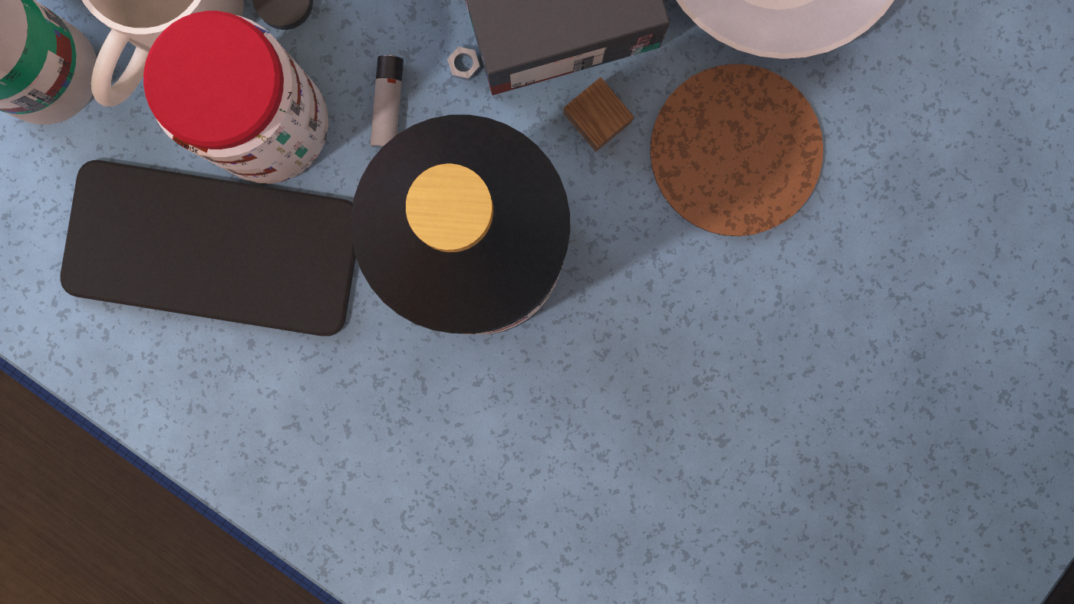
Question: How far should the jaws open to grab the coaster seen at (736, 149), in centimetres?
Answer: 9.6

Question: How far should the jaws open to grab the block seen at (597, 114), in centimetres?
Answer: 2.8

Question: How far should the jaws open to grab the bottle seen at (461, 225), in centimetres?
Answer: 8.6

